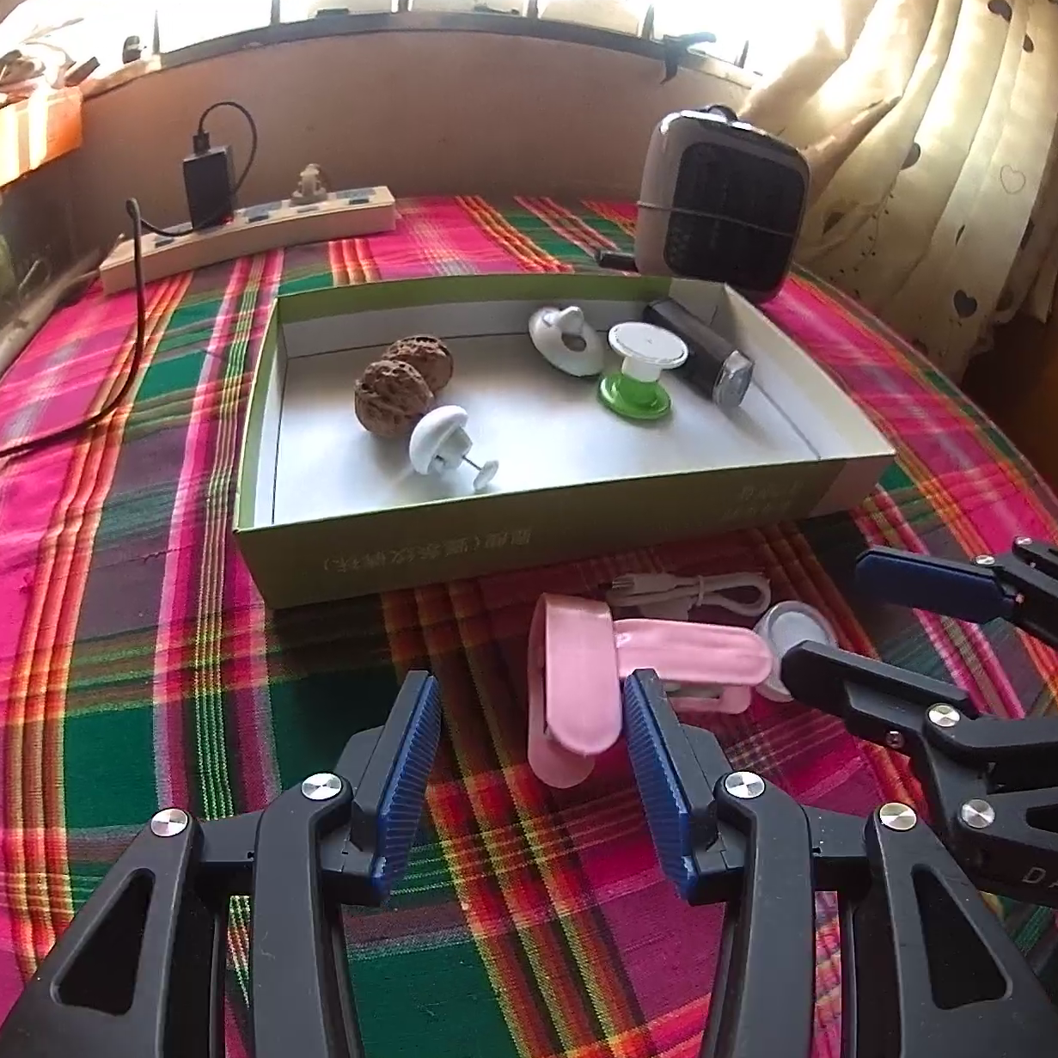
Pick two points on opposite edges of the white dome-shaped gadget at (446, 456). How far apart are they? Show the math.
Real size ≈ 2.0 cm
Endpoints: (420, 473), (472, 441)
Size in pixels = √((472 − 420)² + (473 − 441)²) = 61 px
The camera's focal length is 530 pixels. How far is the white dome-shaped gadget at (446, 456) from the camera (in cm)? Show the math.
Distance from the camera = focal length × real size ÷ size in pixels = 530 × 2.0 ÷ 61 = 17.4 cm
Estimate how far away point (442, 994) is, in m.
0.09
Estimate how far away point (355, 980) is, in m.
0.09
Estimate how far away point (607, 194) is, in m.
0.53
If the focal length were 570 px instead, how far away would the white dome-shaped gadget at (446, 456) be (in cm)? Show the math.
Distance from the camera = focal length × real size ÷ size in pixels = 570 × 2.0 ÷ 61 = 18.7 cm
